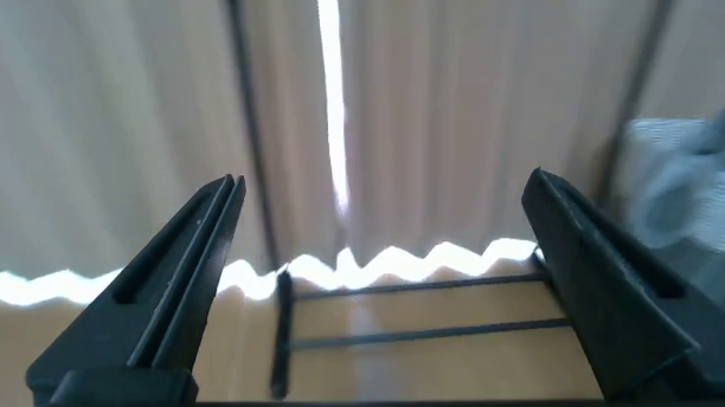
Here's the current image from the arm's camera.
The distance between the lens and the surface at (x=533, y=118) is 940 millimetres.
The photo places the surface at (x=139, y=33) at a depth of 742 millimetres.
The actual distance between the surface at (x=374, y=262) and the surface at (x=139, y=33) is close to 798 millimetres.
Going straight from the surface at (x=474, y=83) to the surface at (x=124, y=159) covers 841 millimetres.
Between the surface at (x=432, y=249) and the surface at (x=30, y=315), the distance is 1137 millimetres.
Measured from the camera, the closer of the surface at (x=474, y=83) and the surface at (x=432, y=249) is the surface at (x=474, y=83).
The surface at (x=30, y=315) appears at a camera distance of 1028 millimetres.
